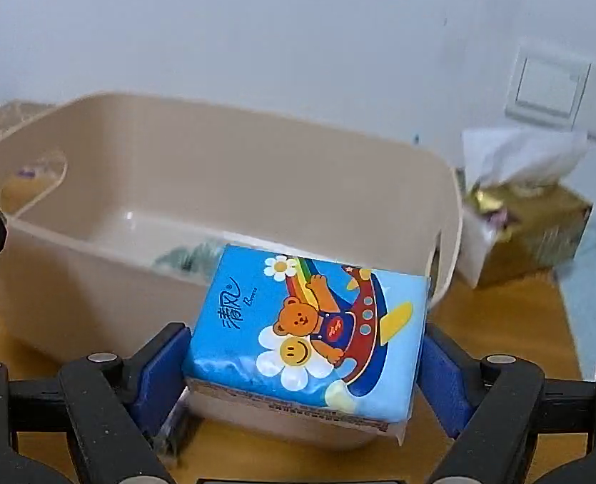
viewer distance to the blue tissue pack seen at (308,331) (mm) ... 132
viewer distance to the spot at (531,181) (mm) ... 446
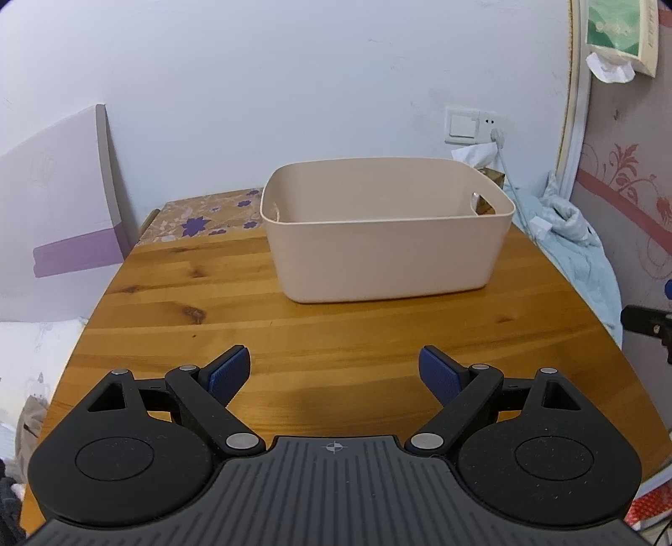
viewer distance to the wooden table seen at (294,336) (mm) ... 338
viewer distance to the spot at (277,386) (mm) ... 286
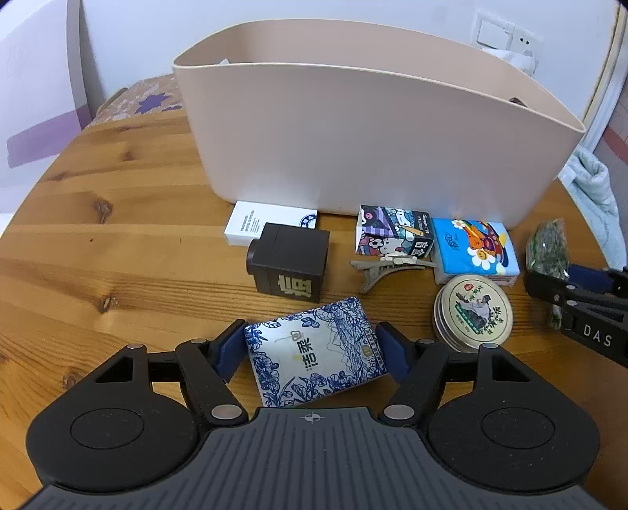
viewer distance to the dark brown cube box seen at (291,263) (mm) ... 156
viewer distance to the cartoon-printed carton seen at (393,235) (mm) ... 181
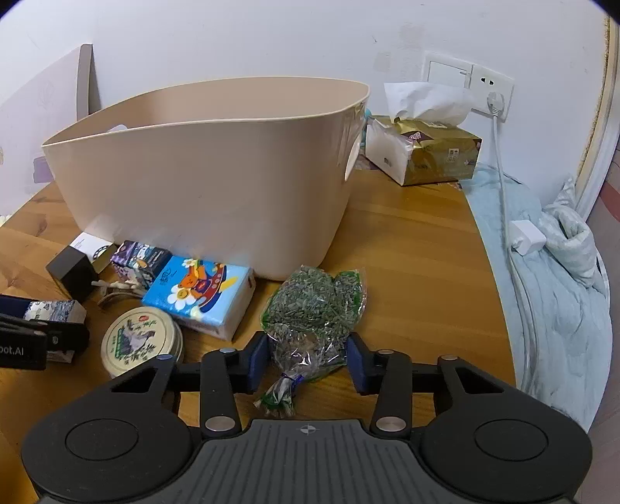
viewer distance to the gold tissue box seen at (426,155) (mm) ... 299
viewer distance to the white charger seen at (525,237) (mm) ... 325
